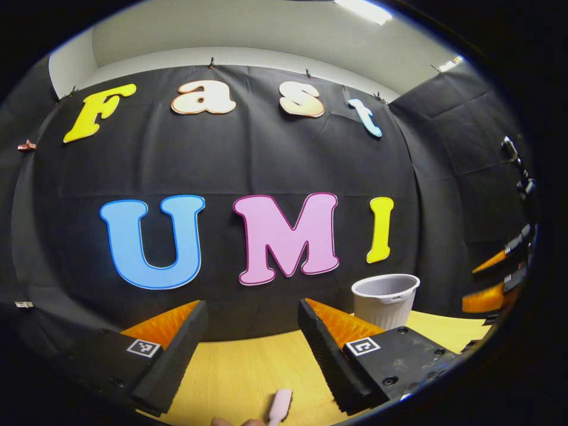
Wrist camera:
Of the surface at (184,96) and the surface at (353,175), nearest the camera position is the surface at (184,96).
Measured point to point, the surface at (218,230) and the surface at (318,105) are 665 mm apart.
Of the surface at (319,321) and the surface at (218,230), the camera is farther from the surface at (218,230).
In camera coordinates, the surface at (230,75) has a depth of 547 mm.
The depth at the surface at (238,155) is 522 mm.
The camera sees the surface at (318,105) at a depth of 659 mm.
The surface at (184,96) lies at a distance from the surface at (319,321) of about 744 mm.
